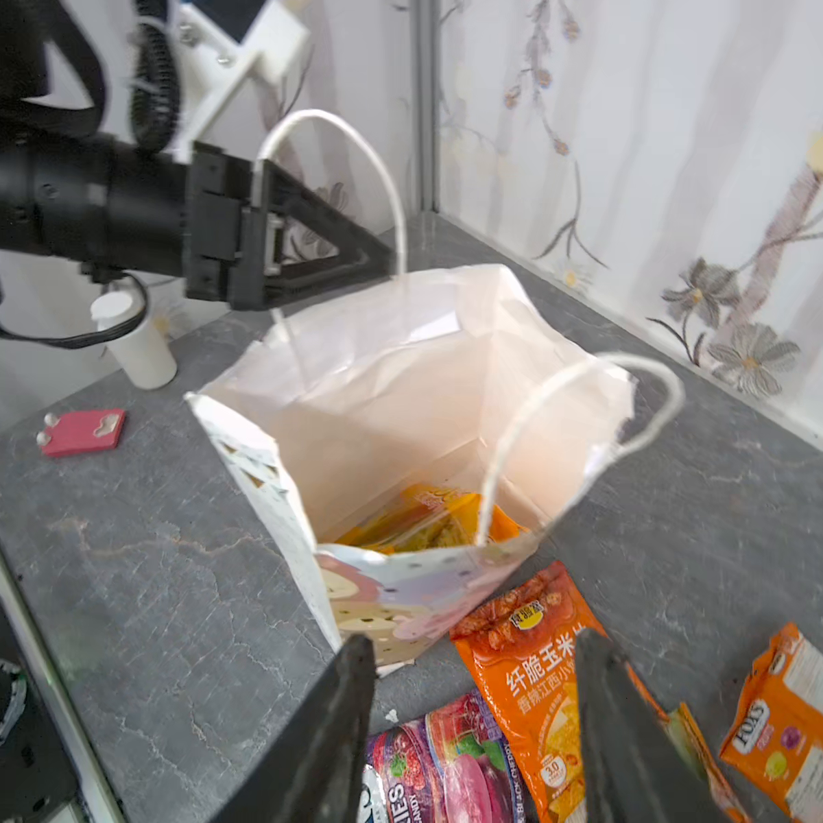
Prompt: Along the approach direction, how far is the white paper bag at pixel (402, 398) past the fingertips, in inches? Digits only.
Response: 10.3

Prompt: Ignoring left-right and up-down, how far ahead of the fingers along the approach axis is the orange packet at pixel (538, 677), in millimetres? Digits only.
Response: 181

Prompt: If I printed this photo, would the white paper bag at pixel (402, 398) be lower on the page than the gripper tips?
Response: no

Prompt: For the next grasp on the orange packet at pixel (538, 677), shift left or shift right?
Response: right

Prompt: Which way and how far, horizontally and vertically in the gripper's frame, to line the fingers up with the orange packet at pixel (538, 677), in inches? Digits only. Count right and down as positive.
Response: (2.2, 10.9)

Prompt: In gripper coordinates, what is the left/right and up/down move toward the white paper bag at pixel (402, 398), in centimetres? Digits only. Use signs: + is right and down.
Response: (-5.0, 7.7)

